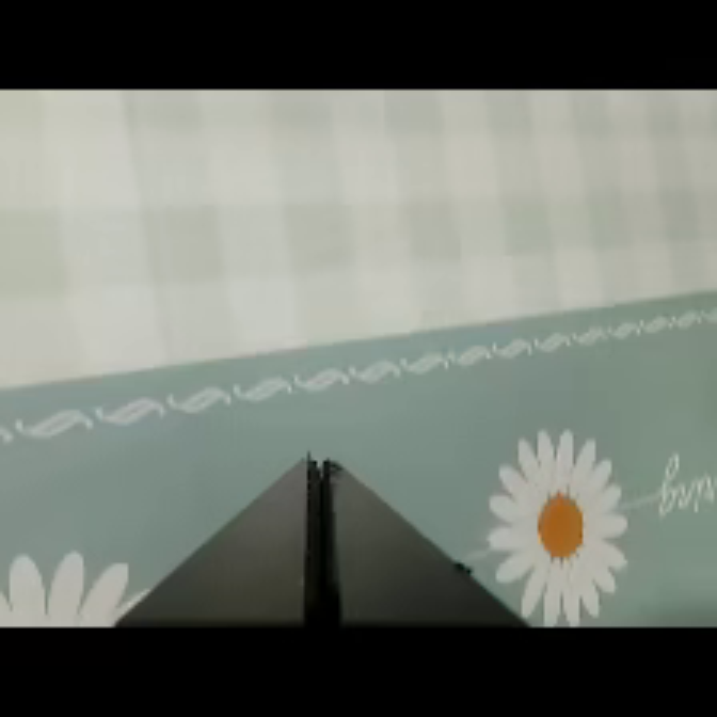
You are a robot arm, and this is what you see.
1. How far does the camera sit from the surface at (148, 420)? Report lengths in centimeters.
36.2 centimeters
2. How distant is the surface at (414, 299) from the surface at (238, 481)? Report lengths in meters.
0.149 meters
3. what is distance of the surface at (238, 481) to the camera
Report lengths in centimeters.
38.1 centimeters
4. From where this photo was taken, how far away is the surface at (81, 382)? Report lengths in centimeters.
34.9 centimeters
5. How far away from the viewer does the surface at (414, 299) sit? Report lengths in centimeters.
44.4 centimeters
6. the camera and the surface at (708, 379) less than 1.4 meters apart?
Yes
